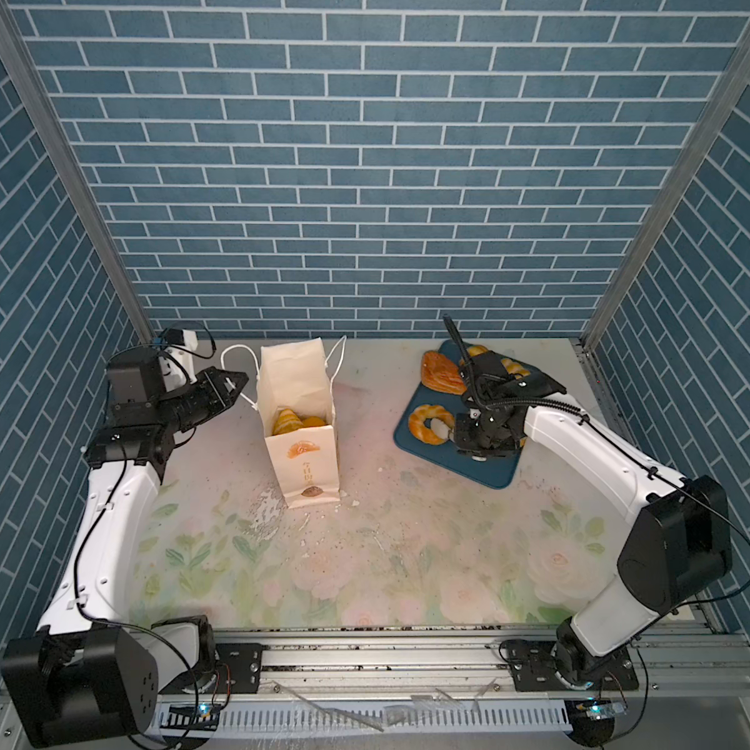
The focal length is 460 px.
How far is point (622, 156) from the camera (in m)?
0.913
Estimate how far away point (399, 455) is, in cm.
101.9
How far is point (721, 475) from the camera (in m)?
0.828
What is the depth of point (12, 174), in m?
0.785
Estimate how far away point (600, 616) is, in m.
0.598
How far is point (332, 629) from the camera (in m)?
0.822
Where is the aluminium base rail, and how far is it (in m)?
(274, 690), 0.735 m
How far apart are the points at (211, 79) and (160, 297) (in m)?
0.548
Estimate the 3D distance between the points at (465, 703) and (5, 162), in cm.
115.0
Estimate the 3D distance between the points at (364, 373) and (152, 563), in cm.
63.0
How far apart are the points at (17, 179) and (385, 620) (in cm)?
99.7
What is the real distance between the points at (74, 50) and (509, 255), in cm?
93.2
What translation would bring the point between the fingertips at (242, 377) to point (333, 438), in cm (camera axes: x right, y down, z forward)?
15.2, 10.2, -0.6
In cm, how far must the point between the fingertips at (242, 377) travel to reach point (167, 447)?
22.3
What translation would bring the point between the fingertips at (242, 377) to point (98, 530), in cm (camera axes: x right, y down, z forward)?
-6.9, 15.6, -31.3
